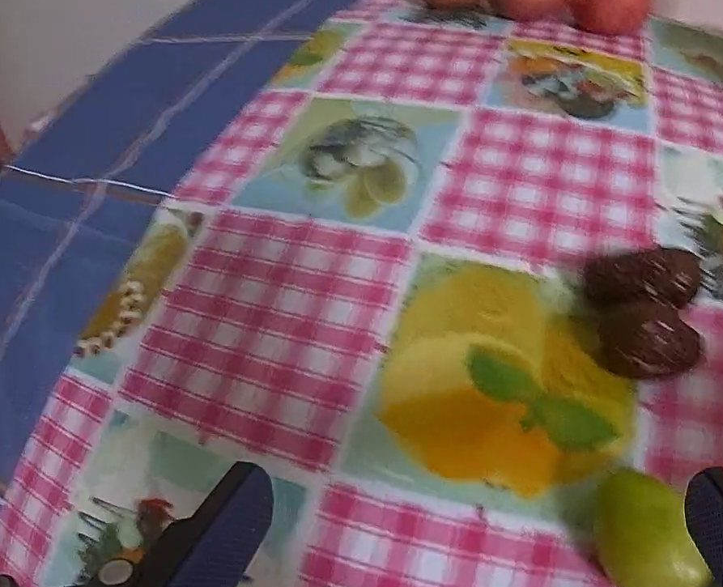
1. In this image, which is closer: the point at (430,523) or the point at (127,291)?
point at (430,523)
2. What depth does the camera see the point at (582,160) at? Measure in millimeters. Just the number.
273
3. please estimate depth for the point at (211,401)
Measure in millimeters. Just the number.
221
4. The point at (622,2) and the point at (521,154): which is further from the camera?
point at (622,2)
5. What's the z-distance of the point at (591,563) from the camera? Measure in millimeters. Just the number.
151
